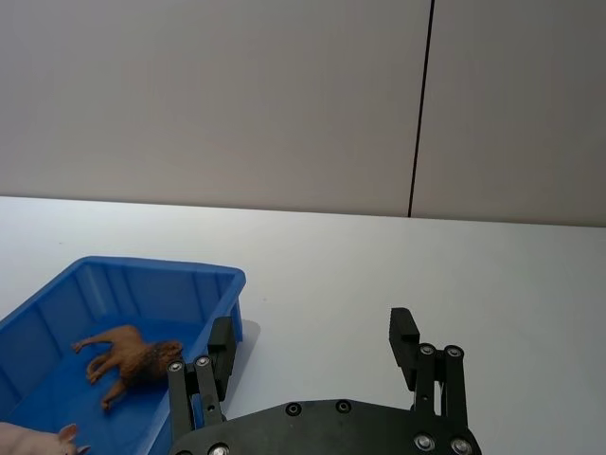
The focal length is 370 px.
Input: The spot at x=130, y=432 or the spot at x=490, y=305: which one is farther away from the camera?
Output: the spot at x=490, y=305
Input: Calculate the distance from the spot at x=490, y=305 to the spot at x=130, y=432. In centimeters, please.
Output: 36.3 centimeters
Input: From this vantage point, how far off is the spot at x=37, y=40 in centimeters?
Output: 55.0 centimeters
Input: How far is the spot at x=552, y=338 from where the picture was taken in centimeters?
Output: 35.8 centimeters
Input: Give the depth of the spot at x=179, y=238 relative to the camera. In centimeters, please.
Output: 54.7 centimeters
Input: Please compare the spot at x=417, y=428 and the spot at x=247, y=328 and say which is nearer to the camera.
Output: the spot at x=417, y=428
